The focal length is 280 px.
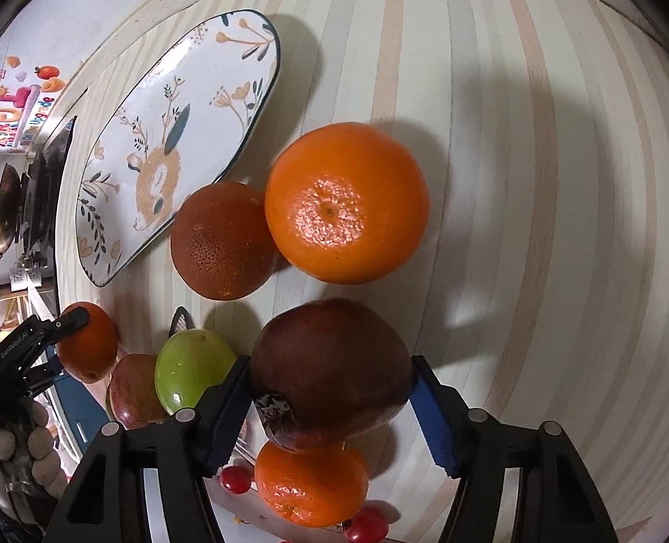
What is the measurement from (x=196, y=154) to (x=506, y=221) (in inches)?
7.02

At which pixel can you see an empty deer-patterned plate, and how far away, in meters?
(175, 154), 0.159 meters

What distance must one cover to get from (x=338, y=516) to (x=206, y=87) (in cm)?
27.2

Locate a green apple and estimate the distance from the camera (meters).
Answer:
(188, 365), 0.121 meters

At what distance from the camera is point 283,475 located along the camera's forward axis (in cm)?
10.6

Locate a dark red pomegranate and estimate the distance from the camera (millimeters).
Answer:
(327,365), 79 millimeters

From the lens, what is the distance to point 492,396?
11.1cm

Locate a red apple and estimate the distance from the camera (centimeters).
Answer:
[133, 389], 13.5 centimeters

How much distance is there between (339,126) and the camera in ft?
0.284

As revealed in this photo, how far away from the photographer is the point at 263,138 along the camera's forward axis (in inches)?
5.61

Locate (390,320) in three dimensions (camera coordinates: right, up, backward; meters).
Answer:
(0.026, -0.023, -0.127)

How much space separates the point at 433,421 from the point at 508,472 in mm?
104

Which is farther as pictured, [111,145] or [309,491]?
[111,145]

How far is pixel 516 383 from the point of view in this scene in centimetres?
10.7

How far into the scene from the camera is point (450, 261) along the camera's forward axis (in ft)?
0.380

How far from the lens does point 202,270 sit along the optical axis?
3.99 inches

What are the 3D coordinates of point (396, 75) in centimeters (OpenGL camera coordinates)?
(3.2, 10.3, -11.6)

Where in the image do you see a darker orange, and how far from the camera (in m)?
[222,241], 0.099 m

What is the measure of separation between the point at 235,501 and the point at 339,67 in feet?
1.148

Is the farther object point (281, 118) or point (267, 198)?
point (281, 118)

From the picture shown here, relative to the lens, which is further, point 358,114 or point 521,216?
point 358,114

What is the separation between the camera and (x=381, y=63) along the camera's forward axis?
117mm
